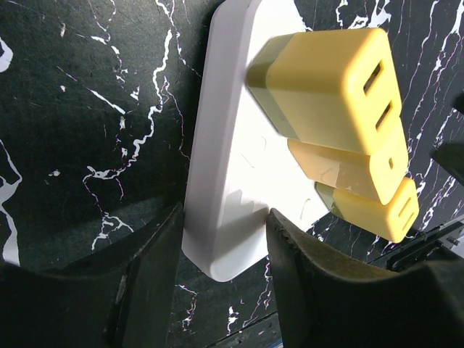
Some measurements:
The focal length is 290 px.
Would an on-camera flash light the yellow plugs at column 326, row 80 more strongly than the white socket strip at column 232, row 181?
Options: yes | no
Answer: yes
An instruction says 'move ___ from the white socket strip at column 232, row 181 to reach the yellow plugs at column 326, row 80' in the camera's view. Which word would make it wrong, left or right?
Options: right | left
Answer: left
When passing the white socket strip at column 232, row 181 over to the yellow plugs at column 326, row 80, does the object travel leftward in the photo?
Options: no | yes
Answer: no
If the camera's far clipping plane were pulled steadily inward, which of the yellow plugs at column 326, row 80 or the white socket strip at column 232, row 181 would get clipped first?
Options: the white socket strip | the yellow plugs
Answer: the white socket strip
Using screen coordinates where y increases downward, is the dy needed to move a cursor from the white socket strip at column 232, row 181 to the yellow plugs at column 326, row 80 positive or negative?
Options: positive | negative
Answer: negative
